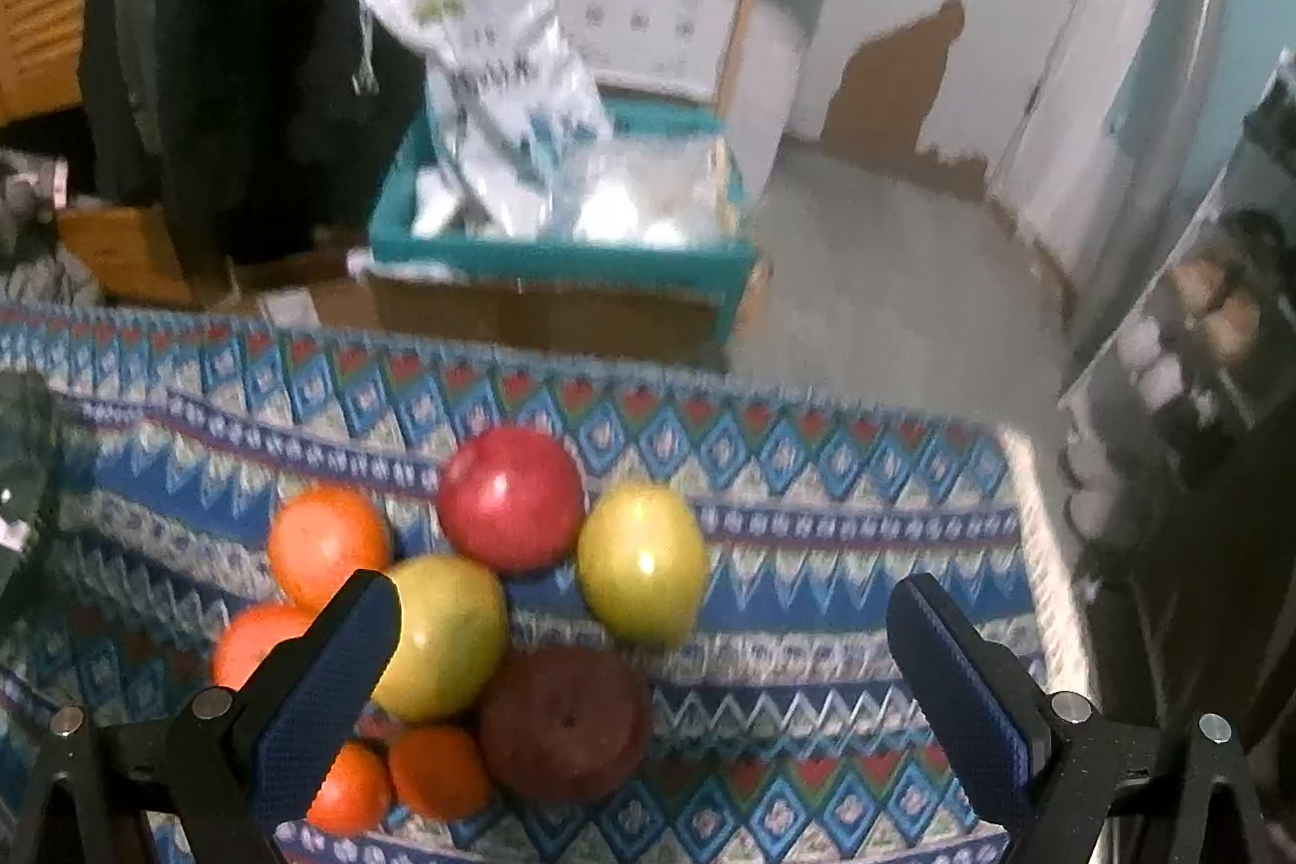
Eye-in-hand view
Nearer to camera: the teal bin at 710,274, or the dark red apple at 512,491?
The dark red apple
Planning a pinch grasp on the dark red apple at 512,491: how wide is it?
6.8 centimeters
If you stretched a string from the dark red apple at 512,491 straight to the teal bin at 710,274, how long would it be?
33.5 centimeters
